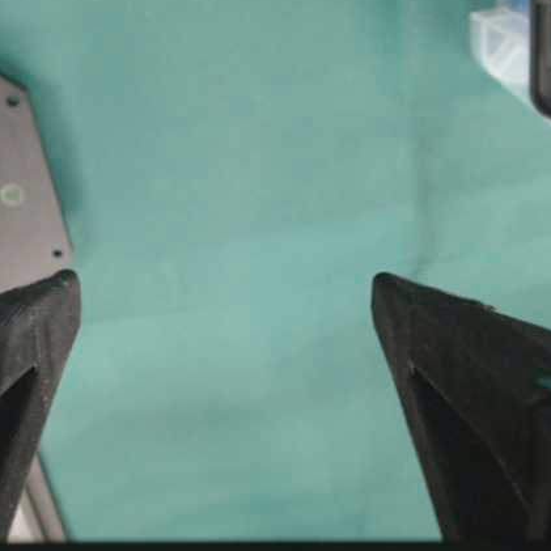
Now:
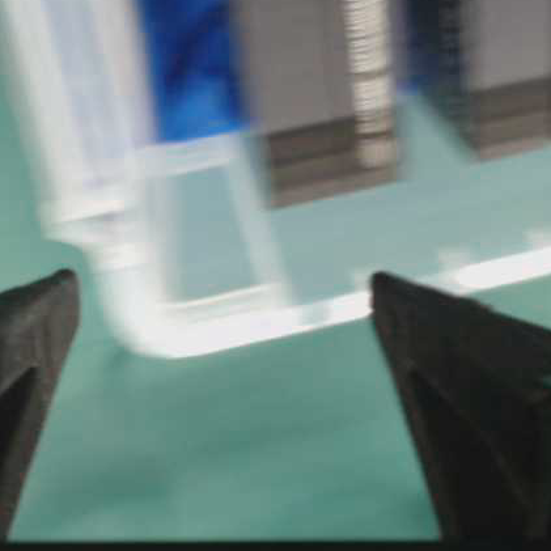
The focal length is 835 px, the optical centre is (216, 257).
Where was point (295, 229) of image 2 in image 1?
out of view
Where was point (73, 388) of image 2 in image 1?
[361, 308]
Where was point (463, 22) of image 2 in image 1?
out of view
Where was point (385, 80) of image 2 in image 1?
out of view
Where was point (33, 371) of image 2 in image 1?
on the gripper
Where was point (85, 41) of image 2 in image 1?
out of view
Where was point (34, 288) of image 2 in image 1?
on the gripper
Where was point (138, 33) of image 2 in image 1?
out of view
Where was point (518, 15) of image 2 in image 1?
out of view
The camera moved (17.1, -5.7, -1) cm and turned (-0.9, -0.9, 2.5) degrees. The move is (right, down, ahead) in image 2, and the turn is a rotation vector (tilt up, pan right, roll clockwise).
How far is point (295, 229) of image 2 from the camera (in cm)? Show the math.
In image 1: out of view, so can't triangulate
Estimated depth ≈ 33.0 cm
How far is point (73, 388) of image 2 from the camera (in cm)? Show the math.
In image 1: (361, 308)
Lens distortion: small
With the camera's turn undone = (361, 308) rotated by (0.9, 0.9, -2.5) degrees = (376, 288)
Shift in x = 376 - 73 = 303 px
Pixels from centre = 376 - 216 = 160 px
Depth = (focal length × move right - pixels from centre × move ahead) / shift = (835 × 17.1 - 160 × (-1)) / 303 = (14278.5 - (-160)) / 303 = 14438.5 / 303 = 47.7 cm
